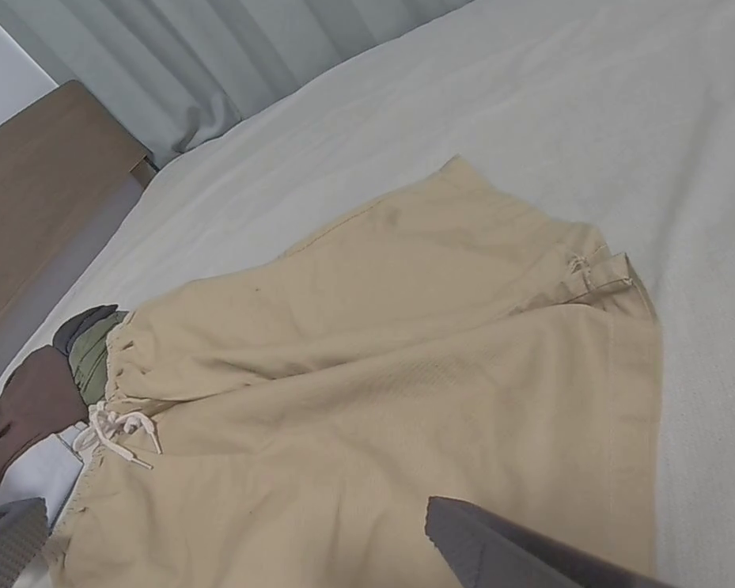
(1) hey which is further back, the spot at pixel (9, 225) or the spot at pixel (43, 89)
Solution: spot at pixel (43, 89)
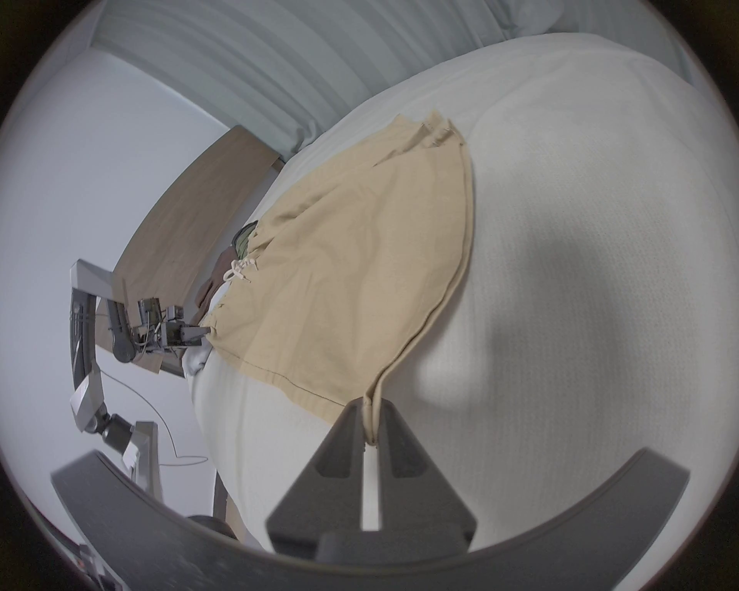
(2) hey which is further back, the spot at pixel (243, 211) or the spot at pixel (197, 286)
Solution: spot at pixel (243, 211)
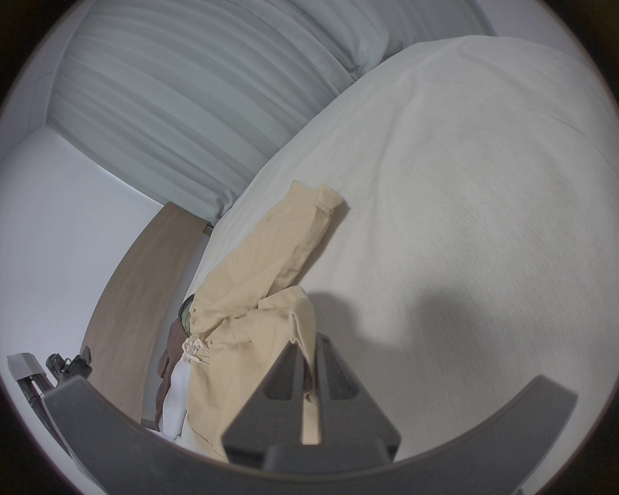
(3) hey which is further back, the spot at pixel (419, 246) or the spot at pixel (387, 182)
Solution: spot at pixel (387, 182)
